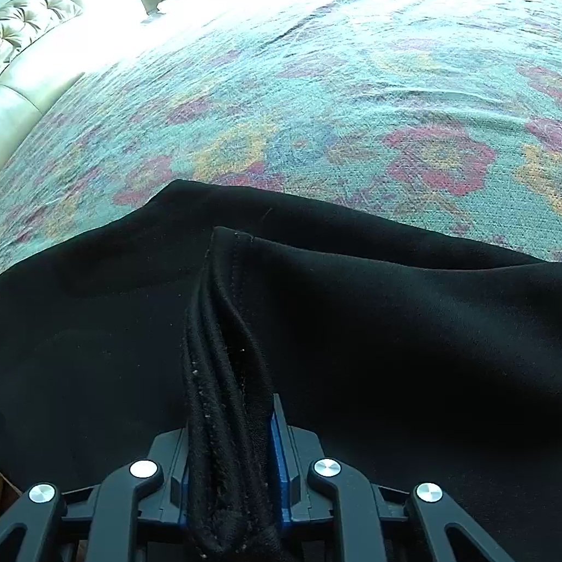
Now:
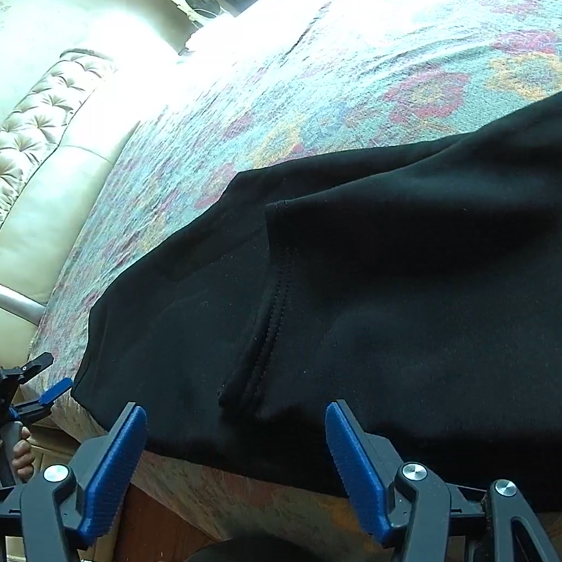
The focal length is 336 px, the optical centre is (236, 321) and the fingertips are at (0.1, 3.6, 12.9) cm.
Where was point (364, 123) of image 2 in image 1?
[353, 164]
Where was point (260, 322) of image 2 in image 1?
[175, 411]
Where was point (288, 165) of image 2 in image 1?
[244, 192]
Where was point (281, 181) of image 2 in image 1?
[229, 212]
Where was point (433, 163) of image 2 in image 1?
[463, 284]
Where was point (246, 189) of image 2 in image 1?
[182, 205]
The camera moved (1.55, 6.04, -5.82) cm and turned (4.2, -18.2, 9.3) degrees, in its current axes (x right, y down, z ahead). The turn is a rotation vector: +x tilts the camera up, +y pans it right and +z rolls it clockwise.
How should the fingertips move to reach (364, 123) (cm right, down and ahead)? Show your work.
Match in image 1: (353, 164)
Lens distortion: too large to triangulate
Depth by eye ≈ 24.5 cm
Right of the camera ≈ 11.4 cm
Down from the camera ≈ -17.6 cm
From the fingertips = (right, down, depth) - fingertips = (11.4, -17.6, 24.5) - (0.1, 3.6, 12.9) = (11.3, -21.2, 11.6) cm
If I closed now, would that point be between the fingertips? no
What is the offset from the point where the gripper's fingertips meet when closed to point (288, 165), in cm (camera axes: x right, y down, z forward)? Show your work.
Match in image 1: (244, 192)
Lens distortion: too large to triangulate
Depth by eye ≈ 25.8 cm
Right of the camera ≈ 4.4 cm
Down from the camera ≈ -13.1 cm
From the fingertips = (right, down, depth) - fingertips = (4.4, -13.1, 25.8) - (0.1, 3.6, 12.9) = (4.3, -16.7, 12.9) cm
If I closed now, would that point be between the fingertips? no
